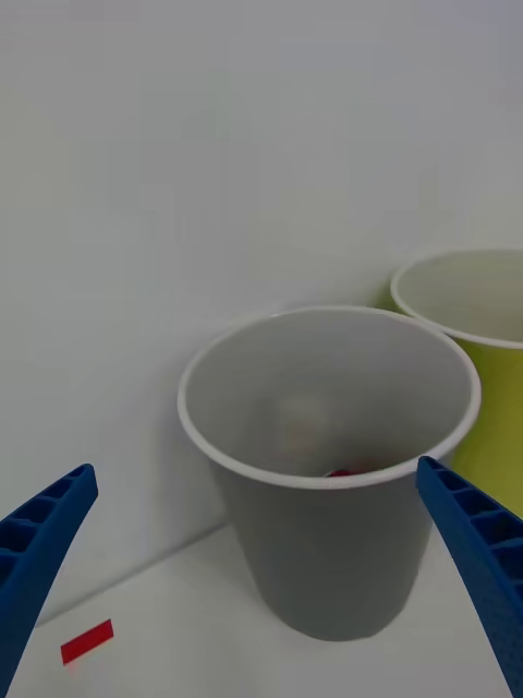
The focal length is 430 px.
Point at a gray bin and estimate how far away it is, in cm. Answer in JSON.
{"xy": [328, 556], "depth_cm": 28.0}
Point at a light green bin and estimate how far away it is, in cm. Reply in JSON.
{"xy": [501, 402], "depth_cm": 34.6}
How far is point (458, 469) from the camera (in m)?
0.417
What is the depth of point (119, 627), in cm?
39.0
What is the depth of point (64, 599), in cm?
41.1
